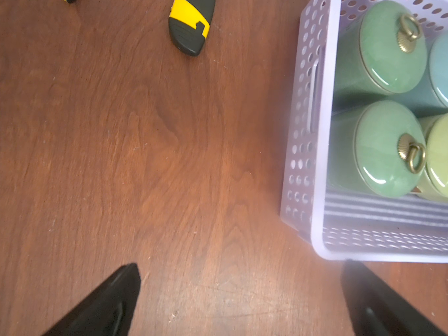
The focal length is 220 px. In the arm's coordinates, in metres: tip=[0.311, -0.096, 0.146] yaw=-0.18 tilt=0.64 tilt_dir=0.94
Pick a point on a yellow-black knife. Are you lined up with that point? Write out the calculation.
Yellow-black knife: at (198, 1)
Spot straight below the gripper: (202, 210)
Gap right in the picture ≈ -0.010 m
Gap up in the picture ≈ 0.192 m
Picture right, in the arm's axes = (cos(yaw), sin(yaw)) = (cos(-0.18), sin(-0.18)) = (0.984, -0.179)
Picture up, in the arm's axes = (-sin(yaw), cos(yaw)) = (0.179, 0.984)
Move = gap right × picture right + gap up × picture up = -0.010 × (0.984, -0.179) + 0.192 × (0.179, 0.984) = (0.025, 0.191) m
Target = tip + move = (0.311, -0.096) + (0.025, 0.191) = (0.336, 0.095) m
Length of the move = √(0.025² + 0.191²) = 0.193 m
Lined up (within 0.02 m)? 0.193 ≥ 0.02, so no
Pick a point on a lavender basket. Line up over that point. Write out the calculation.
Lavender basket: at (317, 113)
Spot straight below the gripper: (202, 210)
Gap right in the picture ≈ 0.082 m
Gap up in the picture ≈ 0.081 m
Picture right, in the arm's axes = (cos(yaw), sin(yaw)) = (cos(-0.18), sin(-0.18)) = (0.984, -0.179)
Picture up, in the arm's axes = (-sin(yaw), cos(yaw)) = (0.179, 0.984)
Move = gap right × picture right + gap up × picture up = 0.082 × (0.984, -0.179) + 0.081 × (0.179, 0.984) = (0.095, 0.065) m
Target = tip + move = (0.311, -0.096) + (0.095, 0.065) = (0.406, -0.031) m
Length of the move = √(0.095² + 0.065²) = 0.115 m
Lined up before the move (within 0.02 m)? 0.115 ≥ 0.02, so no
